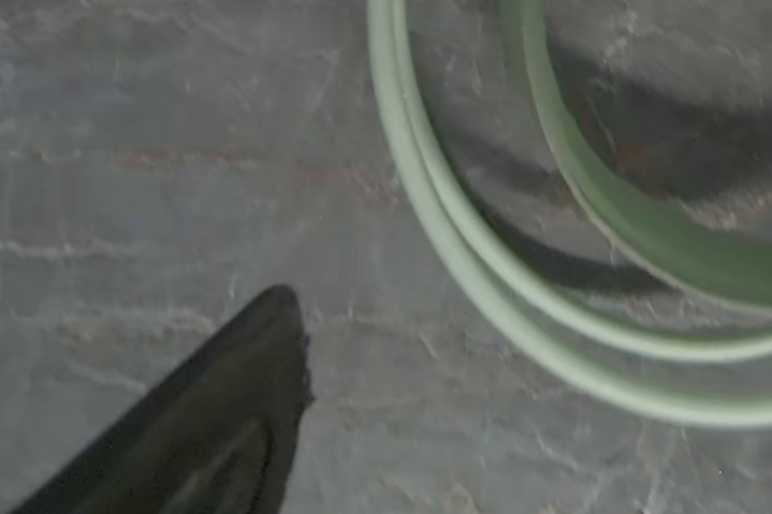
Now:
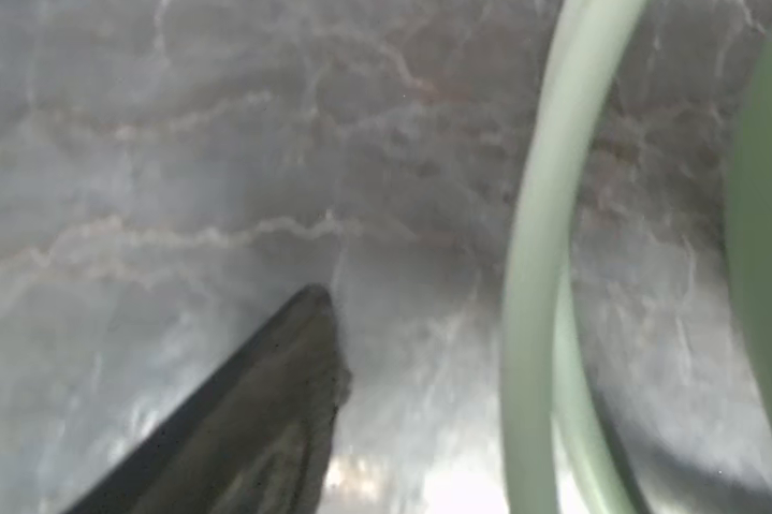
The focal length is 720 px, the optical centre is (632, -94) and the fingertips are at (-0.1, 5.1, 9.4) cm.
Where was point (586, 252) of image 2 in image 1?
[417, 15]
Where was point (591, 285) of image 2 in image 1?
[419, 34]
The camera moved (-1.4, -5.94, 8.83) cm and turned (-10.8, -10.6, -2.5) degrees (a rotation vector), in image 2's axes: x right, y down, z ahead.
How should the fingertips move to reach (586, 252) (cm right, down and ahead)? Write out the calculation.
Match in image 1: (417, 15)
Lens distortion: small
Without the rotation = (417, 15) rotated by (10.8, 10.6, 2.5) degrees = (556, -130)
Shift in y = -130 - 252 = -382 px
Pixels from centre = -130 - (-94) = -36 px
Depth = (focal length * move down - pixels from centre * move ahead) / shift = (720 * (-5.94) - (-36) * 8.83) / (-382) = (-4276.8 - (-317.88)) / (-382) = -3958.92 / (-382) = 10.4 cm
Right of the camera ≈ -0.7 cm
Down from the camera ≈ 4.7 cm
From the fingertips = (right, down, depth) - fingertips = (-0.7, 4.7, 10.4) - (-0.1, 5.1, 9.4) = (-0.6, -0.4, 1.0) cm
Between the fingers? maybe
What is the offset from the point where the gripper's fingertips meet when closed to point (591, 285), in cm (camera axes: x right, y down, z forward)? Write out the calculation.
Match in image 1: (419, 34)
Lens distortion: small
Without the rotation = (419, 34) rotated by (10.8, 10.6, 2.5) degrees = (558, -112)
Shift in y = -112 - 285 = -397 px
Pixels from centre = -112 - (-94) = -18 px
Depth = (focal length * move down - pixels from centre * move ahead) / shift = (720 * (-5.94) - (-18) * 8.83) / (-397) = (-4276.8 - (-158.94)) / (-397) = -4117.86 / (-397) = 10.4 cm
Right of the camera ≈ -0.6 cm
Down from the camera ≈ 5.1 cm
From the fingertips = (right, down, depth) - fingertips = (-0.6, 5.1, 10.4) - (-0.1, 5.1, 9.4) = (-0.5, 0.0, 1.0) cm
Between the fingers? maybe
